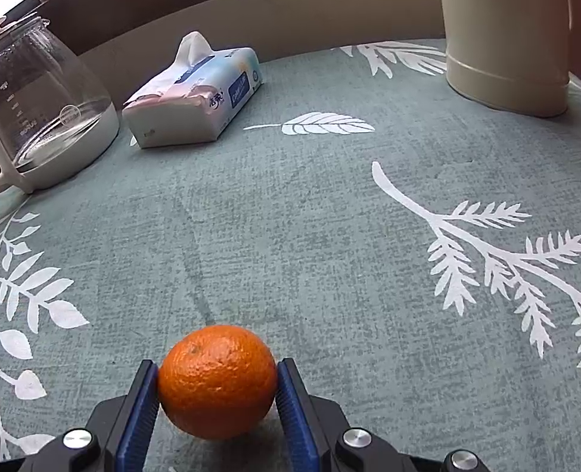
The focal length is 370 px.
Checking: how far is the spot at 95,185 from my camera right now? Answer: About 0.289 m
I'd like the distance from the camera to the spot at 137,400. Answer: About 0.088 m
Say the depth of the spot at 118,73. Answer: About 0.487 m
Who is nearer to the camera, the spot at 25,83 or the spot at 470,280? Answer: The spot at 470,280
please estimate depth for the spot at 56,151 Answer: About 0.329 m
